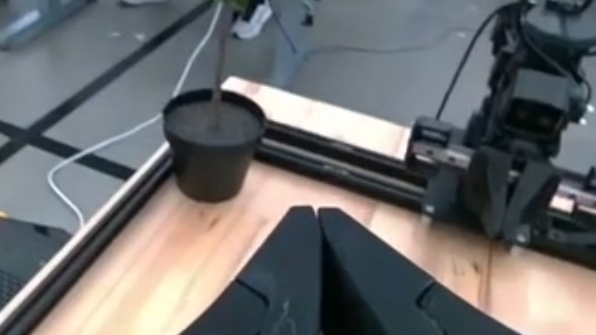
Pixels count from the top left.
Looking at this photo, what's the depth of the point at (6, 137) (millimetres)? 2069 millimetres
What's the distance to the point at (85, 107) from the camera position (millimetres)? 2286 millimetres
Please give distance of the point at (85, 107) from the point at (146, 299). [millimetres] 1870 millimetres
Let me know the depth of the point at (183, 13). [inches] 121.1 inches
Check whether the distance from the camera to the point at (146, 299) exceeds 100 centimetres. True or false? False
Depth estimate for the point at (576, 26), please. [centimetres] 52.5 centimetres
